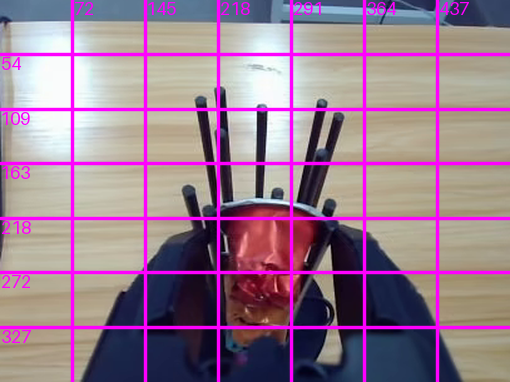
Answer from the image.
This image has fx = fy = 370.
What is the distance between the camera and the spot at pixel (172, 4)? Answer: Depth: 1.766 m.
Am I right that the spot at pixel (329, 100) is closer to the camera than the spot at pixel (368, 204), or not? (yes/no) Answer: No
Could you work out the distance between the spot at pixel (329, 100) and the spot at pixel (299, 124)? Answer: About 0.048 m, straight-line.
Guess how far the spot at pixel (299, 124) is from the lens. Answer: Somewhere near 0.393 m.
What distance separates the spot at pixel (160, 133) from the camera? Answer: About 0.379 m from the camera.
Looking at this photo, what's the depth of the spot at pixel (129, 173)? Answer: Maybe 0.351 m.
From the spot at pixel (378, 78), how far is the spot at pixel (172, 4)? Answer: Roughly 1.573 m.
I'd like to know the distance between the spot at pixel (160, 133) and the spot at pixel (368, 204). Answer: ~0.211 m
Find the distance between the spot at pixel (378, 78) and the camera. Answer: About 0.435 m.
